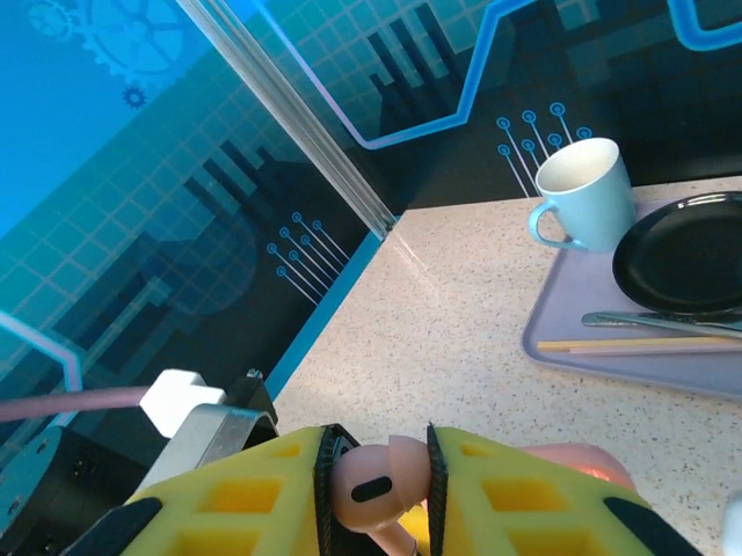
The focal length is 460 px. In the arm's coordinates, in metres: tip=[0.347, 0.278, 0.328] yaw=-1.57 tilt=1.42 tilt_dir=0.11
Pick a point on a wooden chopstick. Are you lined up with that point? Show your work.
Wooden chopstick: pixel (626, 343)
Where the gripper would land if lowered straight down: (379, 451)
Gap right in the image ≈ 0.068 m
Gap up in the image ≈ 0.241 m
Image right, in the arm's axes = (cos(yaw), sin(yaw)) = (cos(-1.57), sin(-1.57)) = (0.001, -1.000)
Image up, in the arm's axes = (-sin(yaw), cos(yaw)) = (1.000, 0.001)
Move = gap right × image right + gap up × image up = 0.068 × (0.001, -1.000) + 0.241 × (1.000, 0.001) = (0.241, -0.068) m
New position = tip + move = (0.347, 0.278) + (0.241, -0.068) = (0.588, 0.210) m
Length of the move = √(0.241² + (-0.068)²) = 0.250 m
Lined up (within 0.02 m)? 0.250 ≥ 0.02, so no
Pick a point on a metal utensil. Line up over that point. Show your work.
Metal utensil: pixel (661, 321)
Where the gripper would land if lowered straight down: (379, 451)
Gap right in the image ≈ 0.101 m
Gap up in the image ≈ 0.243 m
Image right, in the arm's axes = (cos(yaw), sin(yaw)) = (cos(-1.57), sin(-1.57)) = (0.001, -1.000)
Image up, in the arm's axes = (-sin(yaw), cos(yaw)) = (1.000, 0.001)
Move = gap right × image right + gap up × image up = 0.101 × (0.001, -1.000) + 0.243 × (1.000, 0.001) = (0.243, -0.101) m
New position = tip + move = (0.347, 0.278) + (0.243, -0.101) = (0.590, 0.177) m
Length of the move = √(0.243² + (-0.101)²) = 0.263 m
Lined up already (within 0.02 m)? 0.263 ≥ 0.02, so no
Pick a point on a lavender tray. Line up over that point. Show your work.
Lavender tray: pixel (603, 353)
Where the gripper would land if lowered straight down: (379, 451)
Gap right in the image ≈ 0.046 m
Gap up in the image ≈ 0.243 m
Image right, in the arm's axes = (cos(yaw), sin(yaw)) = (cos(-1.57), sin(-1.57)) = (0.001, -1.000)
Image up, in the arm's axes = (-sin(yaw), cos(yaw)) = (1.000, 0.001)
Move = gap right × image right + gap up × image up = 0.046 × (0.001, -1.000) + 0.243 × (1.000, 0.001) = (0.243, -0.046) m
New position = tip + move = (0.347, 0.278) + (0.243, -0.046) = (0.590, 0.232) m
Length of the move = √(0.243² + (-0.046)²) = 0.247 m
Lined up already (within 0.02 m)? 0.247 ≥ 0.02, so no
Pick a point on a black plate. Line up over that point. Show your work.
Black plate: pixel (684, 264)
Where the gripper would land if lowered straight down: (379, 451)
Gap right in the image ≈ 0.147 m
Gap up in the image ≈ 0.296 m
Image right, in the arm's axes = (cos(yaw), sin(yaw)) = (cos(-1.57), sin(-1.57)) = (0.001, -1.000)
Image up, in the arm's axes = (-sin(yaw), cos(yaw)) = (1.000, 0.001)
Move = gap right × image right + gap up × image up = 0.147 × (0.001, -1.000) + 0.296 × (1.000, 0.001) = (0.296, -0.147) m
New position = tip + move = (0.347, 0.278) + (0.296, -0.147) = (0.643, 0.131) m
Length of the move = √(0.296² + (-0.147)²) = 0.330 m
Lined up already (within 0.02 m)? 0.330 ≥ 0.02, so no
